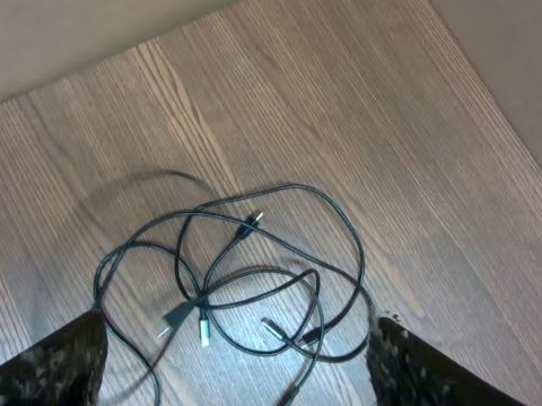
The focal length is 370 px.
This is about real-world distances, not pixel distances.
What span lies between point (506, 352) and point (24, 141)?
638 millimetres

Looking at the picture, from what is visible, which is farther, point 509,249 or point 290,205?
point 509,249

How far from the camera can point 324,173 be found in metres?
0.471

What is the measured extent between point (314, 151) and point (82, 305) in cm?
32.9

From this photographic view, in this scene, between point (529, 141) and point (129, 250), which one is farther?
point (529, 141)

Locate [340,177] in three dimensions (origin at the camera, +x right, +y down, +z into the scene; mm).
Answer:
(87, -32, 474)

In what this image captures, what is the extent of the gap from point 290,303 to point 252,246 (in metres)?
0.081

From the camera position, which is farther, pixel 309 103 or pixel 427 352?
pixel 309 103

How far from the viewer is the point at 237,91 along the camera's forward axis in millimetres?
469

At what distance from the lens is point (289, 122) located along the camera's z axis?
18.70 inches

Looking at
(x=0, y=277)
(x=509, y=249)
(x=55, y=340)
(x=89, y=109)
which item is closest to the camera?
(x=55, y=340)

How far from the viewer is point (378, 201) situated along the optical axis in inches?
18.80

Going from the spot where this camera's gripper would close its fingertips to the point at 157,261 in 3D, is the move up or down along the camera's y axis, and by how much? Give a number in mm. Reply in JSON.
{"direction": "down", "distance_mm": 33}

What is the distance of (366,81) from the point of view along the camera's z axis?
0.506 m

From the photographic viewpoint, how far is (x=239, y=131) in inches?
18.12

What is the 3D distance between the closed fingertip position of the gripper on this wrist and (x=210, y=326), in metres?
0.340

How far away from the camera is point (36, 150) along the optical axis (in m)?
0.408

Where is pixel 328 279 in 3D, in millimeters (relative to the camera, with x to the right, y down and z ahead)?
(68, 92, 447)

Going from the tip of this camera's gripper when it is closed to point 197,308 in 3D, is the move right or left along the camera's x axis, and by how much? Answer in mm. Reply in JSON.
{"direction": "left", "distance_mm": 76}

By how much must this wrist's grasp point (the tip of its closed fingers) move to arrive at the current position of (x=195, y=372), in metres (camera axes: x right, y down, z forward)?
(-0.075, 0.155, 0.305)

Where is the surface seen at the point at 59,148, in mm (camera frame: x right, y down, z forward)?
(-250, -65, 413)

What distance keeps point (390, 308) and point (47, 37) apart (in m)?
0.492

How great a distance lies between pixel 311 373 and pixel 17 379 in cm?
41.2

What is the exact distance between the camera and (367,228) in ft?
1.536

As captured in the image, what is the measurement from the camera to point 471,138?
520 millimetres

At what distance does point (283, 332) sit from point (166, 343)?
0.133 m

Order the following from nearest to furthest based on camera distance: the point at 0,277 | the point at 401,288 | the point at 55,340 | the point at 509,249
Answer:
the point at 55,340 → the point at 0,277 → the point at 401,288 → the point at 509,249
